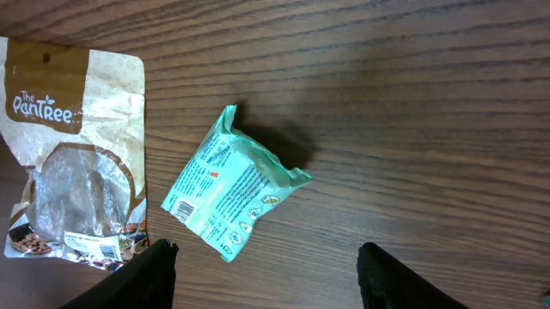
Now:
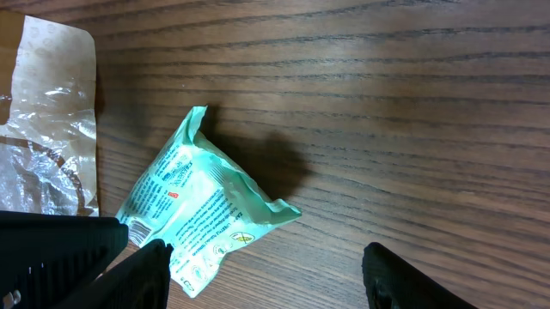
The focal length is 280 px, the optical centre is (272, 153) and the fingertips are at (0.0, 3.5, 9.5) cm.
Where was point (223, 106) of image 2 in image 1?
[247, 104]
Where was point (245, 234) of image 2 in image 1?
[272, 197]
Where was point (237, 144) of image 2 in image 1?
[259, 132]
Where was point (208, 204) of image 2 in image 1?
[243, 177]
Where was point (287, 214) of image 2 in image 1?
[302, 179]
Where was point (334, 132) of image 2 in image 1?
[332, 116]
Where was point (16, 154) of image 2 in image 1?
[86, 156]
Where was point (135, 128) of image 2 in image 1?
[176, 128]
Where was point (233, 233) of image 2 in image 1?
[263, 196]
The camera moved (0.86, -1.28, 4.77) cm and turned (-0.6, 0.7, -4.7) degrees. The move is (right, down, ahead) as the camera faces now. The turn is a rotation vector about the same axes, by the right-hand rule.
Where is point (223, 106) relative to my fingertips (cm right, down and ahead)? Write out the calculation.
Match in image 1: (247, 104)
Lens distortion: small
With the camera's turn undone = (247, 104) rotated by (0.6, -0.7, 4.7) degrees = (248, 99)
Shift in x = 248 - 223 = 25 px
Pixels from centre = 248 - 272 = -24 px
Depth = (focal length * move right - pixels from centre * move ahead) / shift = (280 * 0.86 - (-24) * 4.77) / 25 = (240.8 - (-114.48)) / 25 = 355.28 / 25 = 14.2 cm
Right of the camera = (x - centre x) * depth / focal length = (223 - 272) * 14.2 / 280 = -2.5 cm
Down from the camera = (y - centre y) * depth / focal length = (106 - 153) * 14.2 / 280 = -2.4 cm
Offset = (right, down, depth) - fingertips = (-2.5, -2.4, 14.2) - (0.0, 3.5, 9.5) = (-2.5, -5.9, 4.7) cm
Between the fingers? no
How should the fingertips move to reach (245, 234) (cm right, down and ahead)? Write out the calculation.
Match in image 1: (272, 197)
Lens distortion: small
With the camera's turn undone = (272, 197) rotated by (0.6, -0.7, 4.7) degrees = (265, 194)
Shift in y = 194 - 234 = -40 px
Pixels from centre = 194 - 153 = 41 px
Depth = (focal length * move down - pixels from centre * move ahead) / shift = (280 * (-1.28) - 41 * 4.77) / (-40) = (-358.4 - 195.57) / (-40) = -553.97 / (-40) = 13.8 cm
Right of the camera = (x - centre x) * depth / focal length = (245 - 272) * 13.8 / 280 = -1.3 cm
Down from the camera = (y - centre y) * depth / focal length = (234 - 153) * 13.8 / 280 = 4.0 cm
Offset = (right, down, depth) - fingertips = (-1.3, 4.0, 13.8) - (0.0, 3.5, 9.5) = (-1.3, 0.5, 4.3) cm
Between the fingers? no
